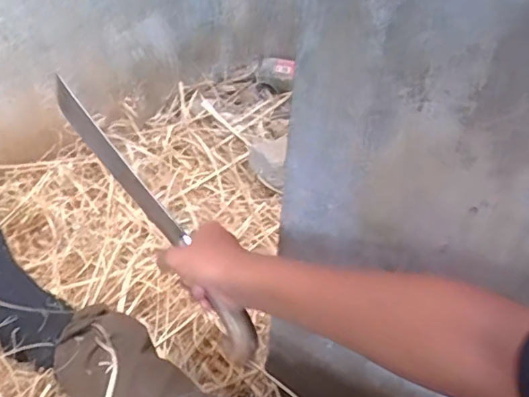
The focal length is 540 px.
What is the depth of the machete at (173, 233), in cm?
58.6
